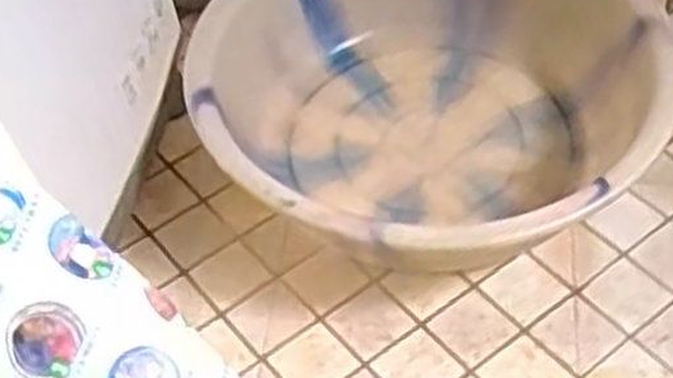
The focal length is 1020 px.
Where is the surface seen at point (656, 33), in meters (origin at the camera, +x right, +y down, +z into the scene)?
(0.337, -0.164, 1.076)

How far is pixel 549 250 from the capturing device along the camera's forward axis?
1055 mm

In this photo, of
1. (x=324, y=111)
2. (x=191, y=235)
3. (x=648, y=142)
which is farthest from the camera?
(x=324, y=111)

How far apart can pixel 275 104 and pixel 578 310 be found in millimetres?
447

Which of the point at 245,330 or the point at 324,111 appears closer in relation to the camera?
the point at 245,330

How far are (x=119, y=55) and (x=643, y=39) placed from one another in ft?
1.81

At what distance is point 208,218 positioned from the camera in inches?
44.52

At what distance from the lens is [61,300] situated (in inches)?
28.20

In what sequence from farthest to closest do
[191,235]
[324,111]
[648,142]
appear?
[324,111] → [191,235] → [648,142]

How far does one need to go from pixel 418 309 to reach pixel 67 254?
0.40m

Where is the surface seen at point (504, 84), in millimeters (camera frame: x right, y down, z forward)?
(202, -127, 1233)

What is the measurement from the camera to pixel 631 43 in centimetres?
113.0

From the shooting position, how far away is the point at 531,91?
1.22 meters

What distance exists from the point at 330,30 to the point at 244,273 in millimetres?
390

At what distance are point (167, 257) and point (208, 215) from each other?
0.229 feet

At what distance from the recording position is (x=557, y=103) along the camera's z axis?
1.21 m

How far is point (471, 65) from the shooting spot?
1.26 metres

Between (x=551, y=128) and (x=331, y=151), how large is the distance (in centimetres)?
25.6

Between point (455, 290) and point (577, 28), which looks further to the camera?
point (577, 28)

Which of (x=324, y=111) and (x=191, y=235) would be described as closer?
(x=191, y=235)

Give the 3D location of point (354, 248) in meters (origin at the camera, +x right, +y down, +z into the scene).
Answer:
(0.019, 0.063, 1.081)

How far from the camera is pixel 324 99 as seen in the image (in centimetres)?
124.3

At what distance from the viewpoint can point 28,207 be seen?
73.5 centimetres
